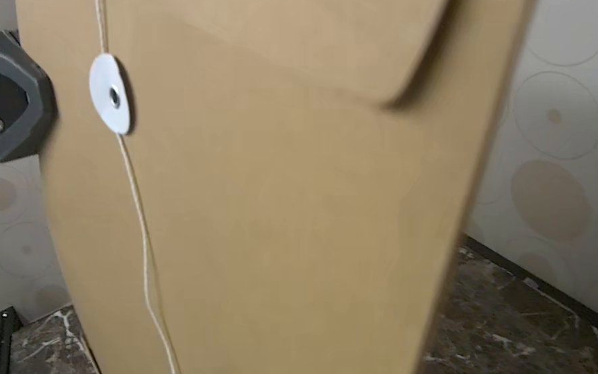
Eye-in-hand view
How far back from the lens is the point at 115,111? 0.129 m
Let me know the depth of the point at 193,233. 0.106 m
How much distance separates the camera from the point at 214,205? 0.093 m
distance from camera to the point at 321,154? 0.060 m
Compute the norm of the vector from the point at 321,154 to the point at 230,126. 0.024 m
